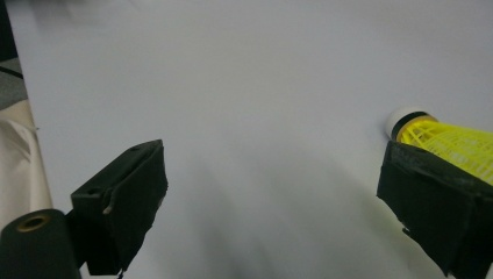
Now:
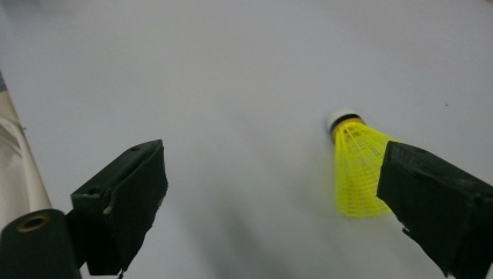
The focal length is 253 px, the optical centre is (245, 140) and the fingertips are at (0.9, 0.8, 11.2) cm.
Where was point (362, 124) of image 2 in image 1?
[435, 122]
